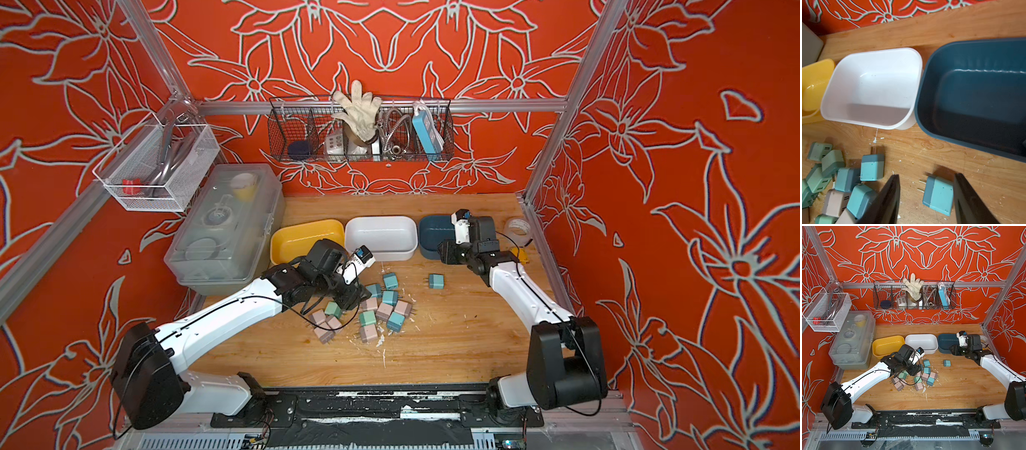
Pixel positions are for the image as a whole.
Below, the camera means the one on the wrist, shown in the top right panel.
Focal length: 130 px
- Find the gripper-frame vertical offset from the pointing axis to the lone blue plug near (938, 195). Report lengths in centimetres.
- Around 11.3 cm down, I think.
- to point at the dark blue bin near (1003, 56) how must the gripper move in left right and up down
Report lengths in centimetres.
- The move is 13.1 cm to the right and 6.7 cm up.
- Where along the depth axis is the lone blue plug near (938, 195), counting from the camera? Report lengths in centimetres.
- Estimated at 19.6 cm.
- How far in the gripper's pointing direction does the dark blue bin near (1003, 56) lie beyond the fingertips? Report lengths in centimetres.
- Something like 17.0 cm.
